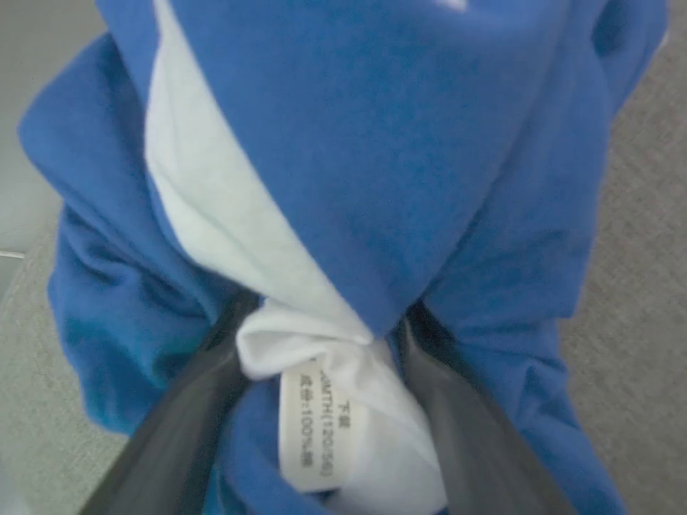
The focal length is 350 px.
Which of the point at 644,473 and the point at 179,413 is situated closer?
the point at 179,413

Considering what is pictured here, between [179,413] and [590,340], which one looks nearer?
[179,413]

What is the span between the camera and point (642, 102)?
0.10 metres

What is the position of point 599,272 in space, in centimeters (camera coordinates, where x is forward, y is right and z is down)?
(9.8, 7.2, 0.4)

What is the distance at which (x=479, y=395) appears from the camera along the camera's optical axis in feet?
0.23

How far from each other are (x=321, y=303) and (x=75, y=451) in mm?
128

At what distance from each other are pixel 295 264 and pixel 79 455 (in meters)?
0.13

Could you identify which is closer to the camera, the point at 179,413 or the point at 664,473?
the point at 179,413

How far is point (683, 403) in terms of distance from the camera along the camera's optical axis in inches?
3.67

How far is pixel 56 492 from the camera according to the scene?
13.0 cm

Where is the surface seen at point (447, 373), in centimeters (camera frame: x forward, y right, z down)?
(7.4, 2.2, 2.4)

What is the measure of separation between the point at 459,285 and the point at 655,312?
0.06 meters

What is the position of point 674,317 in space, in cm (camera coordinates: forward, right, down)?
(9.5, 9.2, 1.7)

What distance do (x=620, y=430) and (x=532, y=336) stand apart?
0.04 metres

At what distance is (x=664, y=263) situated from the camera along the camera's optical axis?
0.10m

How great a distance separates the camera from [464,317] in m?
0.08

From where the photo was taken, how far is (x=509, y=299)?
0.265ft

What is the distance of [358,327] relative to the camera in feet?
0.26

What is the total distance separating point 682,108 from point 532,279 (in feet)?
0.26

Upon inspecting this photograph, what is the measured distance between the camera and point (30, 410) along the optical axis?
0.440 ft

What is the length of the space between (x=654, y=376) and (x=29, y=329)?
21.5 centimetres
